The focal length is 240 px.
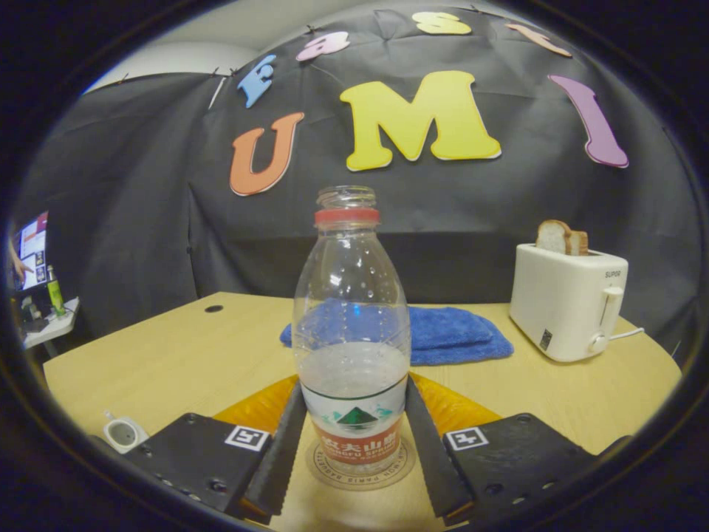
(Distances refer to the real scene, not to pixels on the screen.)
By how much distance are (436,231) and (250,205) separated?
57.2 cm

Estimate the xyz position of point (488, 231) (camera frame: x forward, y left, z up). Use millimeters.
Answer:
(411, -264, 79)

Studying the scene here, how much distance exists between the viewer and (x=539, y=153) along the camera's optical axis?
31.5cm

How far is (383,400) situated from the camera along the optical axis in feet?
0.309

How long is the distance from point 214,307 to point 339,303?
665 millimetres

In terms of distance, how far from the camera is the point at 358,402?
0.091 metres

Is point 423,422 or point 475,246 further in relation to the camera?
point 475,246

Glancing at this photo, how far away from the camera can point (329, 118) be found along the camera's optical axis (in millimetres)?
540

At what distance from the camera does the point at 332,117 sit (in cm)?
53.5

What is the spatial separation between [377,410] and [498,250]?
0.439 metres

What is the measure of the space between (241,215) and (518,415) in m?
0.836

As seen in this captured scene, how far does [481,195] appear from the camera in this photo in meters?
0.402

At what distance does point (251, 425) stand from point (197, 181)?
1157 mm

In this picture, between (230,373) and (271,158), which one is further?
(271,158)

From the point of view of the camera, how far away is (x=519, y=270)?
35.1 cm

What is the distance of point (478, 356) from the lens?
272 mm

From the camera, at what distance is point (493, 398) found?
0.189 meters

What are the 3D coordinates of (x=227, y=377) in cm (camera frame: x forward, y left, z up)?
(27.2, 18.6, -18.1)

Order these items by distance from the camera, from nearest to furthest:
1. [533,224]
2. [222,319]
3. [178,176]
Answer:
[533,224] < [222,319] < [178,176]

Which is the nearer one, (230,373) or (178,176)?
(230,373)

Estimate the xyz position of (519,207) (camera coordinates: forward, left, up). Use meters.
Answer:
(0.369, -0.322, 0.134)

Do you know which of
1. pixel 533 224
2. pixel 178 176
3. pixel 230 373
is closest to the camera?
pixel 230 373

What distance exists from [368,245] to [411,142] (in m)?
0.472
